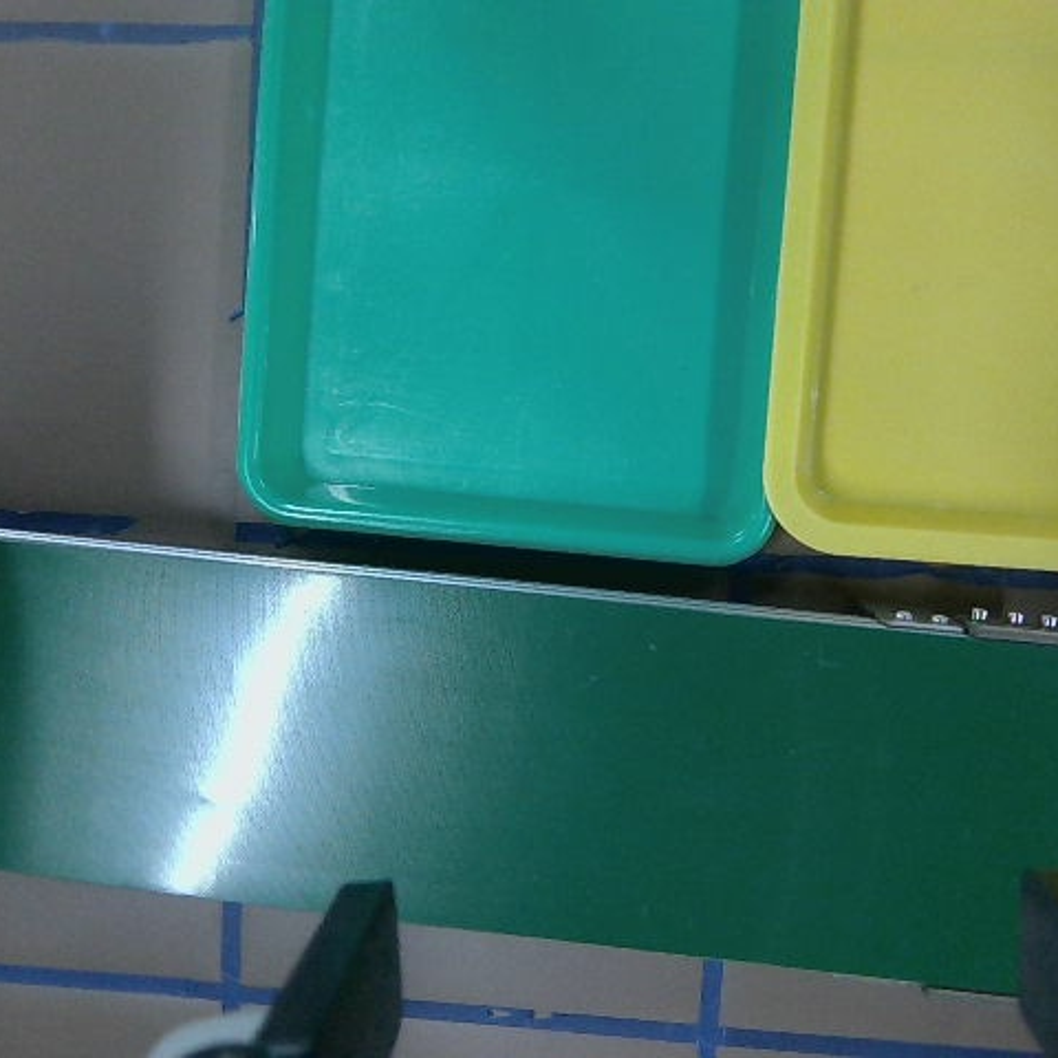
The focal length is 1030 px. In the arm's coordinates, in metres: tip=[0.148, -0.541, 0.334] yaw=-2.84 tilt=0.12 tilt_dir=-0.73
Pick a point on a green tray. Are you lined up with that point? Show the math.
Green tray: at (521, 197)
Spot straight below the gripper: (696, 660)
Offset right in the image: about -0.076 m
Offset up in the image: about 0.212 m
Image right, in the arm's axes = (cos(yaw), sin(yaw)) = (cos(-2.84), sin(-2.84)) = (-0.955, -0.297)
Image up, in the arm's axes = (-sin(yaw), cos(yaw)) = (0.297, -0.955)
Move = offset right * image right + offset up * image up = -0.076 * (-0.955, -0.297) + 0.212 * (0.297, -0.955) = (0.136, -0.180) m
New position = tip + move = (0.148, -0.541) + (0.136, -0.180) = (0.284, -0.721) m
Length of the move = sqrt(0.136^2 + (-0.180)^2) = 0.226 m
Lined up (within 0.02 m)? 0.226 >= 0.02, so no
